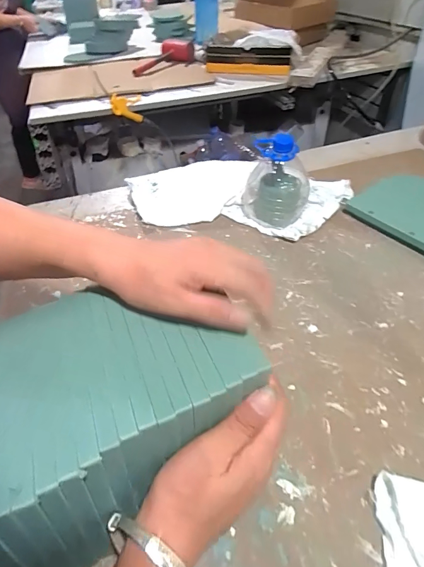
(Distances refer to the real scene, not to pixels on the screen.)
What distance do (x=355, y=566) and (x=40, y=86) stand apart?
160.0 cm

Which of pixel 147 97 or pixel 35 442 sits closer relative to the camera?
pixel 35 442

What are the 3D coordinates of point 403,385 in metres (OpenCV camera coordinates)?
(0.194, 0.092, 0.448)

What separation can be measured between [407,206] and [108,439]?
569mm

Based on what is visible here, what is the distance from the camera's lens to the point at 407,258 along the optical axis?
0.579m

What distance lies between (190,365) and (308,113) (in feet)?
5.633

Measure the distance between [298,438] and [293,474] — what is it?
3.1 centimetres

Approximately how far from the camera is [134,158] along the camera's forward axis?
5.180 feet

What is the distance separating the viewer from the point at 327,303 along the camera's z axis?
0.519m

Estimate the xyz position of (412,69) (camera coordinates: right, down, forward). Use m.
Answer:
(0.732, -0.793, 1.308)

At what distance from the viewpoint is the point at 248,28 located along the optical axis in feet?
5.199

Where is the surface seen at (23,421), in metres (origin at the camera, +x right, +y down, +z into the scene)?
(-0.116, 0.078, 0.243)

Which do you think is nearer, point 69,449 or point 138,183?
point 69,449

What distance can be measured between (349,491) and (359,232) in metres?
0.370

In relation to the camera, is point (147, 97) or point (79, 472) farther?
point (147, 97)

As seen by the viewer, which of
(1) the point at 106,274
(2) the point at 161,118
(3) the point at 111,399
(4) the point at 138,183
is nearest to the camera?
(3) the point at 111,399

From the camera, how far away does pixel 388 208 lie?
2.016 ft

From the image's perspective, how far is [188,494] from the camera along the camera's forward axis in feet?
0.876

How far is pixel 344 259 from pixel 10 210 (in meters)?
0.457

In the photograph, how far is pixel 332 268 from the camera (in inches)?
22.21

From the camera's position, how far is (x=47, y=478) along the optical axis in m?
0.230

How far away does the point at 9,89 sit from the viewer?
1.711m

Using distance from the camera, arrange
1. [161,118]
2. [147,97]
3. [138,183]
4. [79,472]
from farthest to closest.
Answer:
[161,118]
[147,97]
[138,183]
[79,472]
